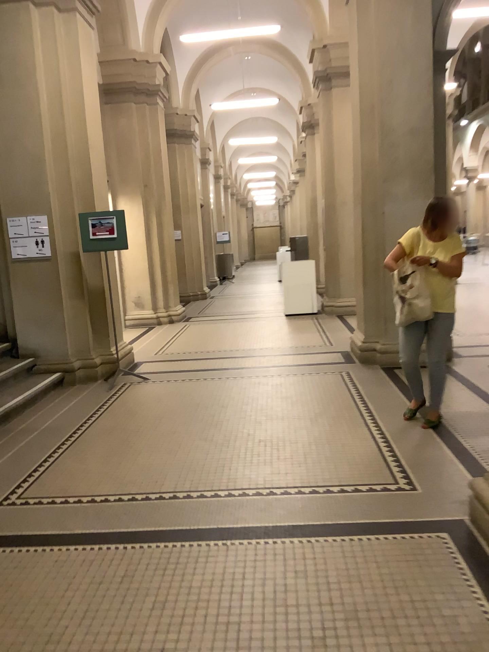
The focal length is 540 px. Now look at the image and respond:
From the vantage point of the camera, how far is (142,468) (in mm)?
3514

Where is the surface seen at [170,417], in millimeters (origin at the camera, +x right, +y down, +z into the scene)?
(-614, 768, 4469)

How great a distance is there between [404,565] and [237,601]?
28.9 inches

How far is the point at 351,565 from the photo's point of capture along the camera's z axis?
234 cm

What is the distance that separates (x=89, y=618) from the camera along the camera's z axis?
212cm

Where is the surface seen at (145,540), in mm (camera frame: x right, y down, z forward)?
(-488, 1049, 2648)

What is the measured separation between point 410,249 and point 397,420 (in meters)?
1.28

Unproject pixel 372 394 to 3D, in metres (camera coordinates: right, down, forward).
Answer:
(1.11, 0.62, 4.77)

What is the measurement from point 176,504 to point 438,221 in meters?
2.58

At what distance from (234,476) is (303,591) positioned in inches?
45.7

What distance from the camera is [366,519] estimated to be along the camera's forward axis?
8.91 ft

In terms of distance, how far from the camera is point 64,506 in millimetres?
3064

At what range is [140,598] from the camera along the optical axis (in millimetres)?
2223

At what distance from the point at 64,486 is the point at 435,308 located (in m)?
2.74

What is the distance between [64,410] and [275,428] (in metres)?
2.02

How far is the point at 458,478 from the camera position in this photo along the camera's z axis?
10.2ft

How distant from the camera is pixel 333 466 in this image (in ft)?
11.1

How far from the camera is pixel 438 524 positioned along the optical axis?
261 centimetres
